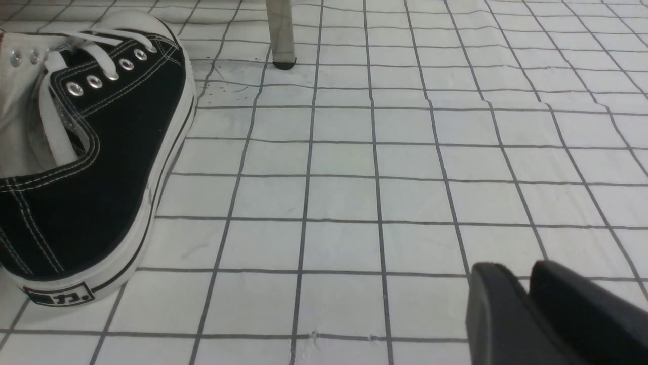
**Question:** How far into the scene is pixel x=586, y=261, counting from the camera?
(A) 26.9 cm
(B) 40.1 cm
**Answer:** A

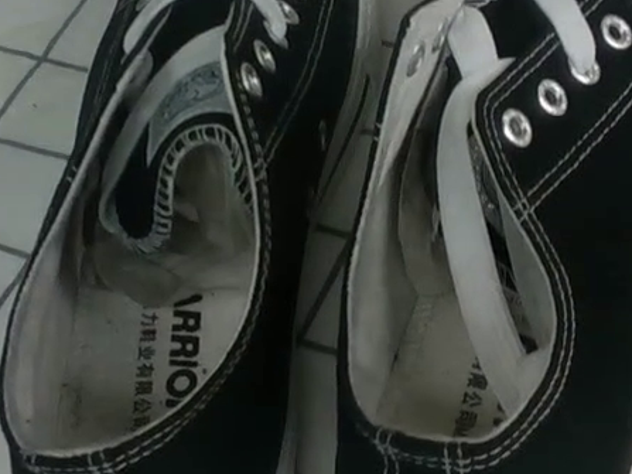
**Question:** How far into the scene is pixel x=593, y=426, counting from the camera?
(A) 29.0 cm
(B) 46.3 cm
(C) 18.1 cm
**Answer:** A

